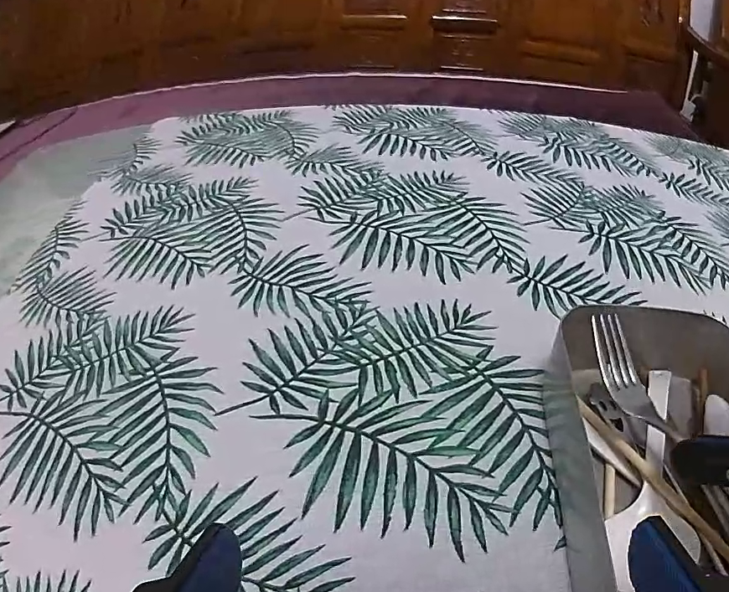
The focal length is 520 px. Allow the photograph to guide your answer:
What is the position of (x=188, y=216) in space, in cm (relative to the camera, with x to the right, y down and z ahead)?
(-16.9, -8.0, 47.5)

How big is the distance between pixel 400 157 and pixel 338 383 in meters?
0.319

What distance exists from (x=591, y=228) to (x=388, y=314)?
8.70 inches

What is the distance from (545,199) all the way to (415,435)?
0.301 meters

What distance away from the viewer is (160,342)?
344mm

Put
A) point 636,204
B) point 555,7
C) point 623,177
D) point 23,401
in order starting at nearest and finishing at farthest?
point 23,401 → point 636,204 → point 623,177 → point 555,7

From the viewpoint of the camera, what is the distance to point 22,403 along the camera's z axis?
30.9cm

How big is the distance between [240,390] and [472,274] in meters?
0.190

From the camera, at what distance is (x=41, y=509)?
244mm

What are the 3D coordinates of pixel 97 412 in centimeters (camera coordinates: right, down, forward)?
(-17.7, 6.8, 29.9)

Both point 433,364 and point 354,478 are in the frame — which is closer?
point 354,478

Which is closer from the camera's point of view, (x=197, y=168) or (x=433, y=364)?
(x=433, y=364)

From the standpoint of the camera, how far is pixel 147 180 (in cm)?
55.0

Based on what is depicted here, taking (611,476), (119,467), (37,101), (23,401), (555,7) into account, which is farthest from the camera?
(37,101)

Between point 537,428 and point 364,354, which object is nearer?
point 537,428

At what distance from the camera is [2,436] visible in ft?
0.938

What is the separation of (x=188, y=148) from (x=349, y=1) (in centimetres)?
81.2

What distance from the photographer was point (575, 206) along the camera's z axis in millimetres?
467

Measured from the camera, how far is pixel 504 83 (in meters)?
1.138

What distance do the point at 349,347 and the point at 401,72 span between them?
108.8 cm

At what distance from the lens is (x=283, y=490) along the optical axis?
252mm

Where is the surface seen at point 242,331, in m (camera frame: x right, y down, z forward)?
(-0.084, 0.022, 0.346)

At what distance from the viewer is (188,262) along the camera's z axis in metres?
0.416
